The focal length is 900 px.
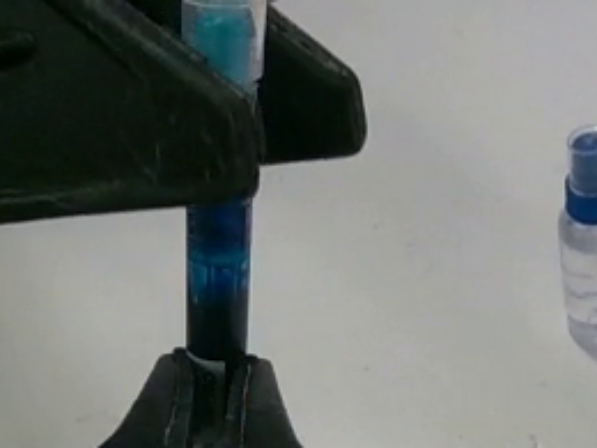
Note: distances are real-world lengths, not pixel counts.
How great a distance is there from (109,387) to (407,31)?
335 millimetres

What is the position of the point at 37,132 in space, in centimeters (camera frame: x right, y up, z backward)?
(-3.6, 1.3, -12.5)

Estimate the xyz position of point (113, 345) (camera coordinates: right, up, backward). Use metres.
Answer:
(-0.113, -0.074, -0.542)

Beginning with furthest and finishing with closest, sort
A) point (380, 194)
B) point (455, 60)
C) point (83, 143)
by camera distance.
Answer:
1. point (455, 60)
2. point (380, 194)
3. point (83, 143)

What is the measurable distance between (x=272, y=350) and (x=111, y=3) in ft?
1.307

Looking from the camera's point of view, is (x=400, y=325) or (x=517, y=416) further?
(x=400, y=325)

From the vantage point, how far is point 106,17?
118mm

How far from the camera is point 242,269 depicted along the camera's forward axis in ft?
0.433

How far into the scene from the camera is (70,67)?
121 millimetres

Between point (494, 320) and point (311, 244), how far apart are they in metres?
0.126

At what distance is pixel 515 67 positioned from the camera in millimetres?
609

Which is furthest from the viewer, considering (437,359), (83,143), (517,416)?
(437,359)

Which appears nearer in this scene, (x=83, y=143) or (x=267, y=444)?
(x=267, y=444)

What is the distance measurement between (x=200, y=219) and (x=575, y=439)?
0.342 meters

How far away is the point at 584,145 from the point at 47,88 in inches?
11.41

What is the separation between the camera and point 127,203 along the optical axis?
0.400 ft

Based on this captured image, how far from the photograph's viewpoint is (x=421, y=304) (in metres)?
0.500

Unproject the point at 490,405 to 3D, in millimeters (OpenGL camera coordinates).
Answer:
(94, -90, -446)

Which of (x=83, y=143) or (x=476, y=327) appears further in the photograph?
(x=476, y=327)

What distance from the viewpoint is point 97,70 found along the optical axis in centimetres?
11.9

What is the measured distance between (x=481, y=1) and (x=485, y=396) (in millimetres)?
329

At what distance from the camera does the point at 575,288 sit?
42.6 cm

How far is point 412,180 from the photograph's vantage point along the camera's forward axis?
0.564 m
